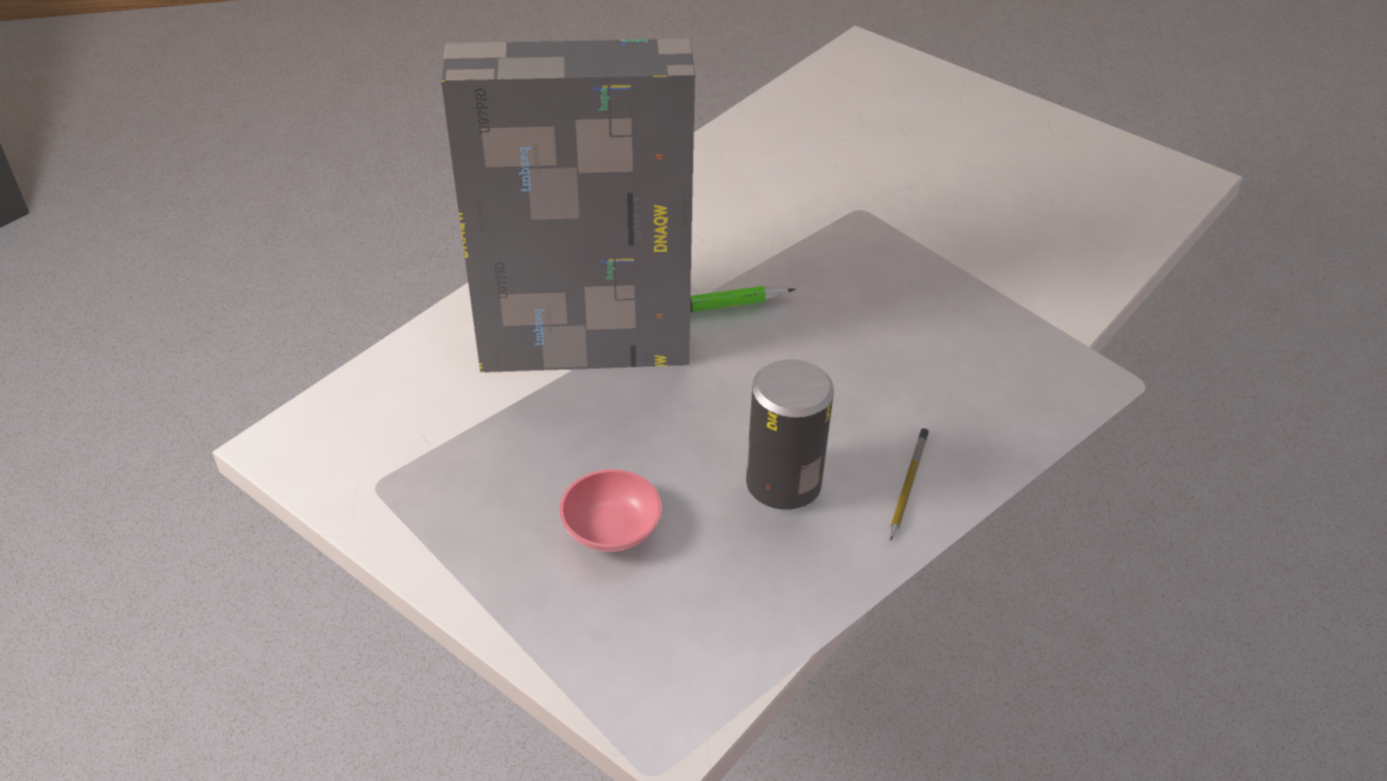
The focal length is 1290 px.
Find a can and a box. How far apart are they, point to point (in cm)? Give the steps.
Can: pixel (789, 433), depth ≈ 103.4 cm
Box: pixel (575, 199), depth ≈ 109.0 cm
Difference across the image ≈ 26.3 cm
Depth difference = 109.0 - 103.4 = 5.6 cm
Total distance = √(difference across the image² + depth difference²) = √(26.3² + 5.6²) = 26.9 cm
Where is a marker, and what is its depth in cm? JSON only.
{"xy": [735, 297], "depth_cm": 128.6}
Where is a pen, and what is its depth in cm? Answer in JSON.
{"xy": [908, 482], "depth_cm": 112.1}
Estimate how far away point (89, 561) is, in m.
1.93
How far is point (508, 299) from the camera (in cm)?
116.1
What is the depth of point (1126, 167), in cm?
148.6
